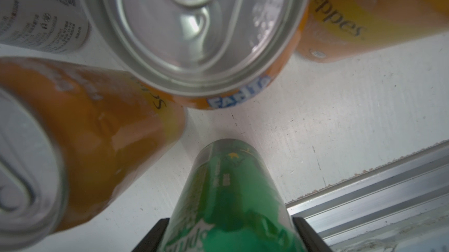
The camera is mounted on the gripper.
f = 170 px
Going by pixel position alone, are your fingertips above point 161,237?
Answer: Yes.
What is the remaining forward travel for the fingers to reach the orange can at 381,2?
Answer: 0.5 inches.
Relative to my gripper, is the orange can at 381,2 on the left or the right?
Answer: Right.
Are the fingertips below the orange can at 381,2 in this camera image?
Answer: Yes.
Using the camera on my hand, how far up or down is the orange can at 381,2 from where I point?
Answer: 3.8 inches up.
